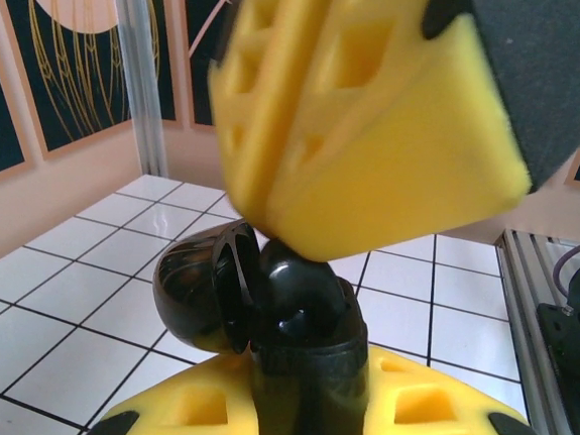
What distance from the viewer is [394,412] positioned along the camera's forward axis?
0.07 m

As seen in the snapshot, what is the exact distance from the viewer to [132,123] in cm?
82.4

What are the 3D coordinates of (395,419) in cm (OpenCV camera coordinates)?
(1.7, 3.3, 6.4)

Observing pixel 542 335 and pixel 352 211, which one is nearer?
pixel 352 211

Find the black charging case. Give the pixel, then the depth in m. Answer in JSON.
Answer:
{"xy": [302, 333], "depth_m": 0.070}

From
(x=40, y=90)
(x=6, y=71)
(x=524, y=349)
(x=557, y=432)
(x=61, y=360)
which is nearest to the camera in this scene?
(x=557, y=432)

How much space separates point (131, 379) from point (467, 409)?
1.381 ft

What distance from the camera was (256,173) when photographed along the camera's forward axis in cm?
7.1

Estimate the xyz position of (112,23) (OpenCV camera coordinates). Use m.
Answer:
(-0.319, -0.348, 0.724)

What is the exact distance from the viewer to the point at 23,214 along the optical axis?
24.37 inches

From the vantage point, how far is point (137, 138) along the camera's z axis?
0.84 meters

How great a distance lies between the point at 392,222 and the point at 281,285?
0.02 meters

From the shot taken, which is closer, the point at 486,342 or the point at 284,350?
the point at 284,350

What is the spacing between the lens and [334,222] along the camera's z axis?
6.3cm

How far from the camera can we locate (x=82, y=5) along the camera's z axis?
0.66 metres

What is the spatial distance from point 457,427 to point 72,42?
768 millimetres

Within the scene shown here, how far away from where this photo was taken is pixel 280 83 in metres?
0.07

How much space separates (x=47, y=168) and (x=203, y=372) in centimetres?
68.9
